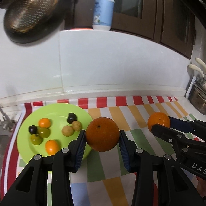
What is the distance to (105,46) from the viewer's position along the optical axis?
257 mm

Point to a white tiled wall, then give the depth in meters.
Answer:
(103, 63), 0.290 meters

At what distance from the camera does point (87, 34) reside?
22.4cm

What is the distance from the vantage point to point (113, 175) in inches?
6.17

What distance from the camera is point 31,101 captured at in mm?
276

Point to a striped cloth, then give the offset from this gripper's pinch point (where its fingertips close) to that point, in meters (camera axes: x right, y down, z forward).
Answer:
(135, 114), offset (0.110, -0.003, 0.187)

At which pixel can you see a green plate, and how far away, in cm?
(24, 142), 16.9 cm

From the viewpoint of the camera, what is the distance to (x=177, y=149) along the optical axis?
74 mm

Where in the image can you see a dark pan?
[29, 19]

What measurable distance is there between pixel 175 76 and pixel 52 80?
561mm

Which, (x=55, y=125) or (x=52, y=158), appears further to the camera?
(x=55, y=125)

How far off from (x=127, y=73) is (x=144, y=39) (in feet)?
0.472

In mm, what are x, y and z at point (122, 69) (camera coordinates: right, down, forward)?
(68, -116, 318)

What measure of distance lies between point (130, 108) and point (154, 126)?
0.209m

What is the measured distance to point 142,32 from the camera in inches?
11.86

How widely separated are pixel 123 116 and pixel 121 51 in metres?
0.211

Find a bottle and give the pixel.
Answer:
[103, 14]

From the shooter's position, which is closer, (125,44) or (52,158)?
(52,158)

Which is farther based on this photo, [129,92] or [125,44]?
[129,92]

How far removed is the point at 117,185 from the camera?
0.138 metres

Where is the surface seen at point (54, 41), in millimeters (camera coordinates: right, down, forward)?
(-133, -175, 209)

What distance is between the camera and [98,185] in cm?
13.7
